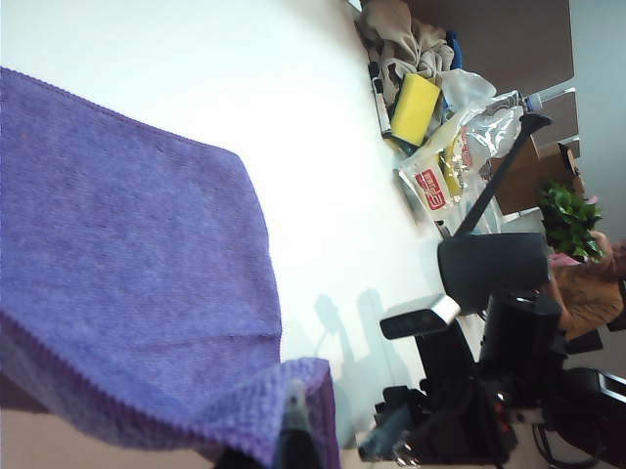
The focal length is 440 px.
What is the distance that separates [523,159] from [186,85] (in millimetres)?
1267

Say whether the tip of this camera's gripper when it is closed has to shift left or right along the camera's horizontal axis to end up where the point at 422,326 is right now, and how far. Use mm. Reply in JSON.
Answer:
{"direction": "right", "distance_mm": 92}

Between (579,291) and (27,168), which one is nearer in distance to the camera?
(27,168)

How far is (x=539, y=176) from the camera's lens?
140.0 centimetres

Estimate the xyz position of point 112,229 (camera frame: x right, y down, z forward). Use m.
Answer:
(-0.127, -0.004, 0.272)

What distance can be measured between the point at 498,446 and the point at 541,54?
1.073 meters

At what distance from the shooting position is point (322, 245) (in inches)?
18.77

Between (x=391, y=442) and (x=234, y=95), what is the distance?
0.328 meters

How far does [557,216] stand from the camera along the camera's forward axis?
1.340 m

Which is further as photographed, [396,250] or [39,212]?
[396,250]

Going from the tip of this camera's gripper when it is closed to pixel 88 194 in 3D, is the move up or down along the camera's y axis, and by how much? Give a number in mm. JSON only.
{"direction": "up", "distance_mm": 62}

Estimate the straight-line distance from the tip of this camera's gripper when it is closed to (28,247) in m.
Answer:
0.196

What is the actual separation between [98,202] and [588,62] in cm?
287.4

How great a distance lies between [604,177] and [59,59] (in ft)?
9.828

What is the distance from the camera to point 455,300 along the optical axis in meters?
0.790

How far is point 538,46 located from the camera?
3.485ft

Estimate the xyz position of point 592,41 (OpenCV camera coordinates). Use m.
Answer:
(1.469, -1.054, 2.411)

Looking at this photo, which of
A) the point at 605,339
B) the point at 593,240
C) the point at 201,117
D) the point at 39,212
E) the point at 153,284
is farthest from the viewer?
the point at 605,339

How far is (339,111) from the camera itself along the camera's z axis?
614mm

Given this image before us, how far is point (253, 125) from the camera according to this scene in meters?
0.430

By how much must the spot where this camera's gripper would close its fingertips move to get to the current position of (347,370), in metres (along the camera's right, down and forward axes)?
(0.036, 0.100, 0.358)

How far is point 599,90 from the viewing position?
2484 mm

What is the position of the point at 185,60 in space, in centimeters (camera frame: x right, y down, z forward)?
(-11.3, -14.7, 37.2)

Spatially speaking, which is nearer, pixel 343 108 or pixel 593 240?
pixel 343 108

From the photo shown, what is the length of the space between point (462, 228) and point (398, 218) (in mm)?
202

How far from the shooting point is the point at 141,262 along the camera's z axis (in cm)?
28.1

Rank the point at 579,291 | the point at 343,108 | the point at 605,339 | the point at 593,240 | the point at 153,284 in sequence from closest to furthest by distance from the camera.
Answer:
the point at 153,284, the point at 343,108, the point at 593,240, the point at 579,291, the point at 605,339
